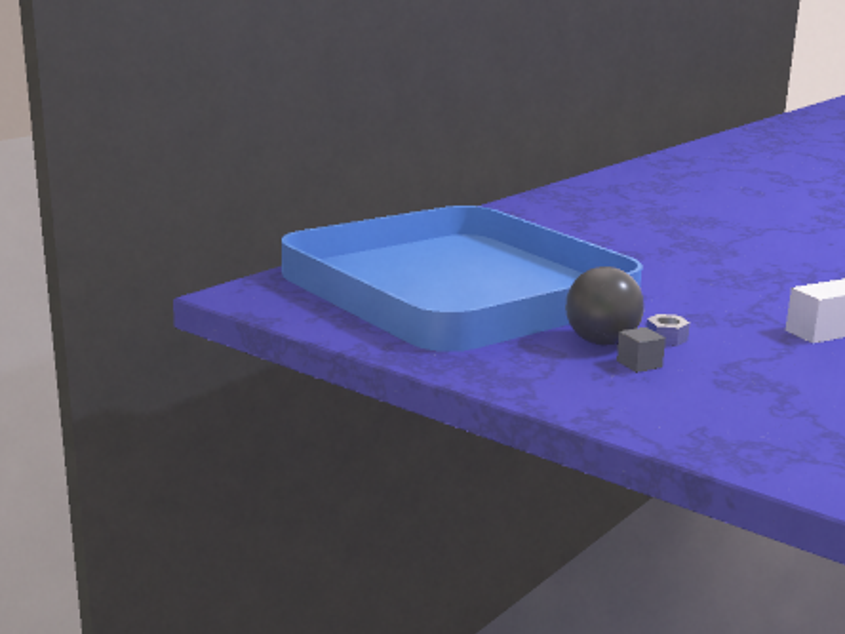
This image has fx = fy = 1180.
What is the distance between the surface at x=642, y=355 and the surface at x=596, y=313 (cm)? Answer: approx. 5.3 cm
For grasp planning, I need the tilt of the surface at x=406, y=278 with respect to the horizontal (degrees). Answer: approx. 0°
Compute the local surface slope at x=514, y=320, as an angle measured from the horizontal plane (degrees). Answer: approx. 90°
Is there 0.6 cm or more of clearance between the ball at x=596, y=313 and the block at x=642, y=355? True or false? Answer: true
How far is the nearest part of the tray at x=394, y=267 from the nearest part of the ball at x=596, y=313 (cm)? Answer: approx. 1.6 cm
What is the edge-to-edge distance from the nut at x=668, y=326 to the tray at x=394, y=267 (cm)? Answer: approx. 5.7 cm
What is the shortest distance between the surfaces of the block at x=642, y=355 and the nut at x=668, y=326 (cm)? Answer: approx. 3.3 cm
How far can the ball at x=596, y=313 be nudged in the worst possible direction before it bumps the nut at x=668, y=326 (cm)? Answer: approx. 1.3 cm
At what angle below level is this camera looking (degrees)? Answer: approx. 20°
